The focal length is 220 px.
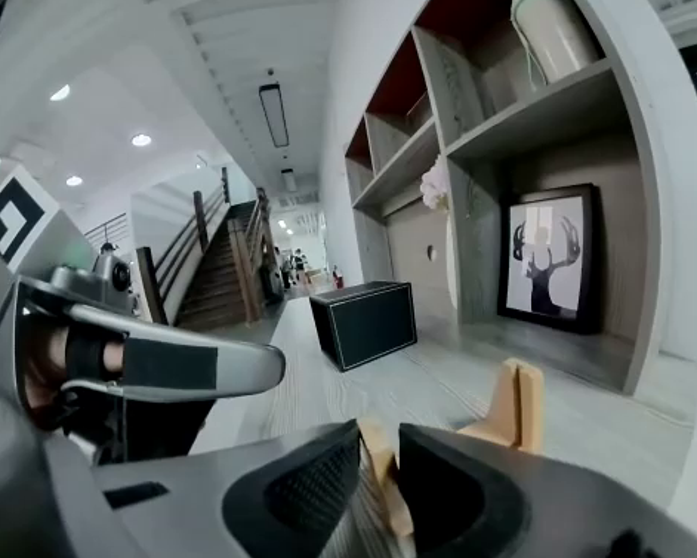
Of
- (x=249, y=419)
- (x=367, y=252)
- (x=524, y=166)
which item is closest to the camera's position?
(x=249, y=419)

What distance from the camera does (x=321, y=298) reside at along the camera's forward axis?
27.5cm

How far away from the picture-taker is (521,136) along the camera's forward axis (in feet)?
0.712

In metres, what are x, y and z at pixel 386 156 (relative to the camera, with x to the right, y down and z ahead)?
(0.099, -0.347, 0.594)

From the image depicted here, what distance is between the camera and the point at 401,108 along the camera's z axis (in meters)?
0.564

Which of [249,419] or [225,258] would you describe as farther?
[225,258]

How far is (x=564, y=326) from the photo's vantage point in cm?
22.1

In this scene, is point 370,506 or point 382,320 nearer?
point 370,506

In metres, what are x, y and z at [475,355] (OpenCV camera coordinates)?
(0.149, 0.088, 0.224)

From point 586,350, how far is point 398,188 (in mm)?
656

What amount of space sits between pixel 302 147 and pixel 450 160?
12.370ft

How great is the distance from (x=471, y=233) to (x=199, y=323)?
342.0 cm

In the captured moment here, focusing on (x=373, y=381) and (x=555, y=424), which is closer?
(x=555, y=424)

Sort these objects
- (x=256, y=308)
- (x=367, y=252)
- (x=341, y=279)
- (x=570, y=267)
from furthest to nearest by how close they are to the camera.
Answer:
(x=341, y=279)
(x=256, y=308)
(x=367, y=252)
(x=570, y=267)

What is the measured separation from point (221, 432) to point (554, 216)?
0.480m

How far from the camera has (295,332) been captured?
0.455 meters

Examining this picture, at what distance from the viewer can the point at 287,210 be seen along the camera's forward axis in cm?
424.8

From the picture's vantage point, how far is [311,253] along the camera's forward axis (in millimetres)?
4327

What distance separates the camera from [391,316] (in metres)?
0.275

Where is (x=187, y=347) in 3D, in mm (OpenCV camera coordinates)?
(-69, 26, 83)

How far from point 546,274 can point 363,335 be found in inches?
11.09

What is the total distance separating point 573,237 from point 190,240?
4780 mm

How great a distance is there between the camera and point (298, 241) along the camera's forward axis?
4337 mm
